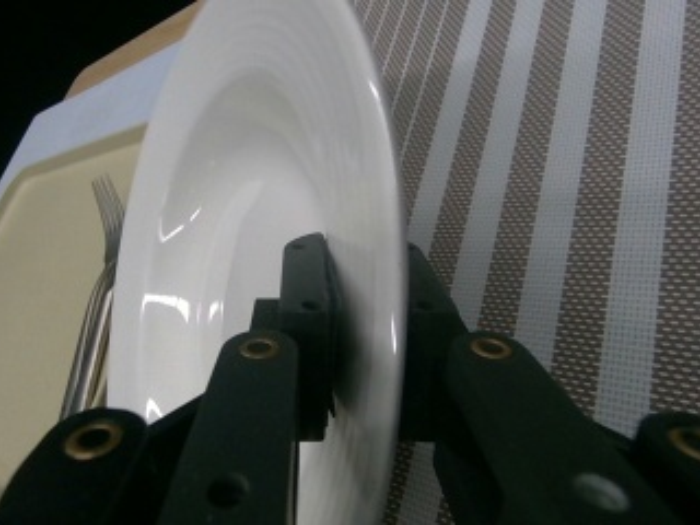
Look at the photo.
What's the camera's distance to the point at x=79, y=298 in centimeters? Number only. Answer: 30.9
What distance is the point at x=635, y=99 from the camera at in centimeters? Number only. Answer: 15.6
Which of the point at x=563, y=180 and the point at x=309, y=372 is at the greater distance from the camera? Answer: point at x=563, y=180
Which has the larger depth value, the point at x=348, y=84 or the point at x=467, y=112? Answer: point at x=467, y=112
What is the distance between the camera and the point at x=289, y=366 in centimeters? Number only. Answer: 7.1
